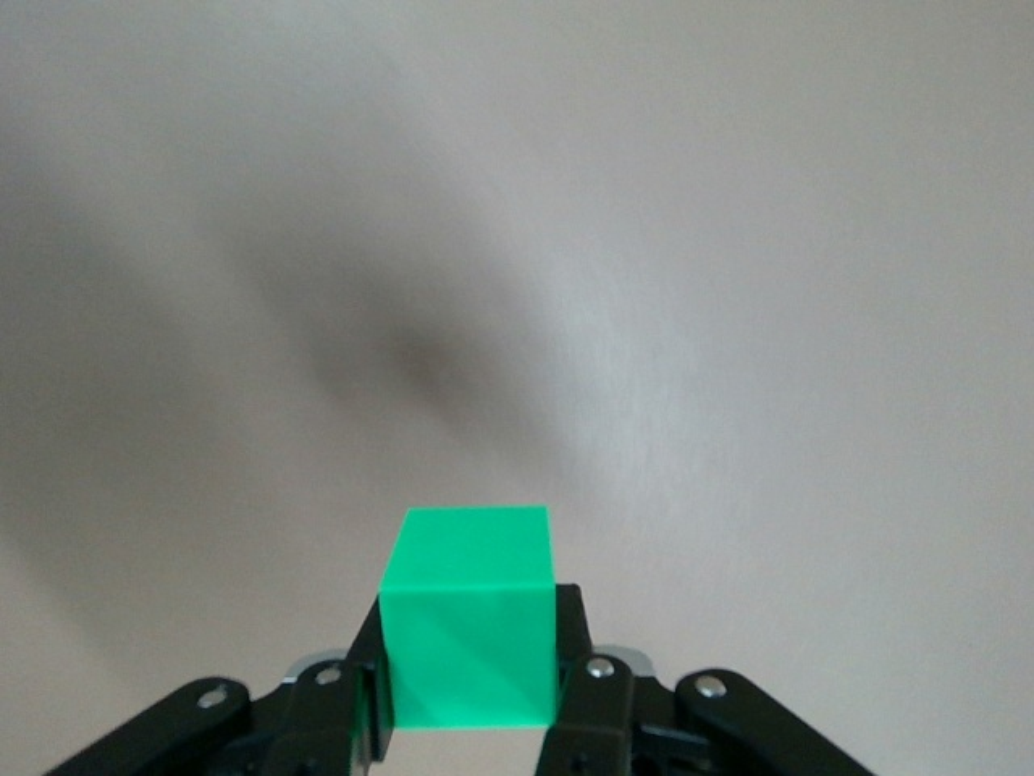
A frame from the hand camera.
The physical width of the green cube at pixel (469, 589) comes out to 3.4 cm.
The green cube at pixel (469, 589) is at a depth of 12.2 cm.
